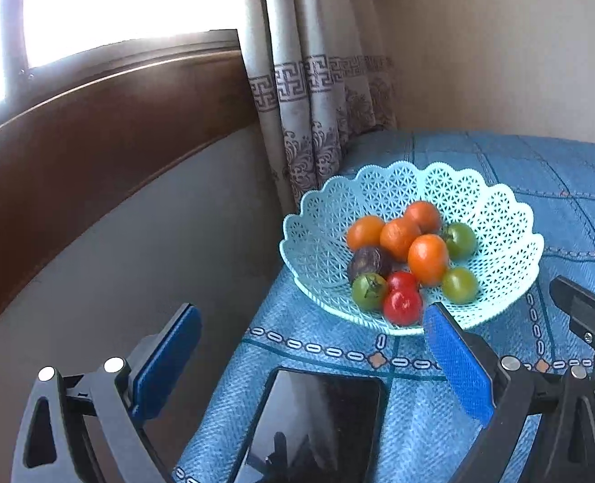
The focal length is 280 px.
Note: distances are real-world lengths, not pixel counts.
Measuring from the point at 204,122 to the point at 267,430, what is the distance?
1.038 feet

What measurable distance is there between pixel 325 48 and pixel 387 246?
0.815ft

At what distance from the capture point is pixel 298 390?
16.5cm

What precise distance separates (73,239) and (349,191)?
0.274 m

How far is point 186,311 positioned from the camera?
97 millimetres

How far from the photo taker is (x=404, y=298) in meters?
0.174

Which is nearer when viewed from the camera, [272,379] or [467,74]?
[272,379]

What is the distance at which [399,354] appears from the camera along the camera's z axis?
0.175 m

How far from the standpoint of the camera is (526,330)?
15.1 cm

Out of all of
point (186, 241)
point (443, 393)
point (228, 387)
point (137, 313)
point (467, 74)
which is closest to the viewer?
point (443, 393)

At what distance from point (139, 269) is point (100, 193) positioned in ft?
0.272

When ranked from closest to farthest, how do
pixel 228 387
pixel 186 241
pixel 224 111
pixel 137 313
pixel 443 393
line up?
pixel 443 393 < pixel 228 387 < pixel 137 313 < pixel 186 241 < pixel 224 111

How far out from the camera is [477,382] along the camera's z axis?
0.061 metres

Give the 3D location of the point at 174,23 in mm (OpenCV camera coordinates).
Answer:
(-203, -343, 310)

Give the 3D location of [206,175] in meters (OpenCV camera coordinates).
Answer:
(-0.109, -0.077, 0.314)

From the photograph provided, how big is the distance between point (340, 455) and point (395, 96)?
1.238 meters

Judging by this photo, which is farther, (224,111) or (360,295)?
(224,111)

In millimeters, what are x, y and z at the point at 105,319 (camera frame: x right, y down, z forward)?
(-175, 72, 204)

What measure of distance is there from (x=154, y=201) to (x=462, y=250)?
0.964 feet

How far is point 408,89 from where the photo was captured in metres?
0.989

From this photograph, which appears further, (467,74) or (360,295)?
(467,74)

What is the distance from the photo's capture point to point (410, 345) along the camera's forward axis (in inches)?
7.00

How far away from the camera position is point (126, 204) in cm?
22.4
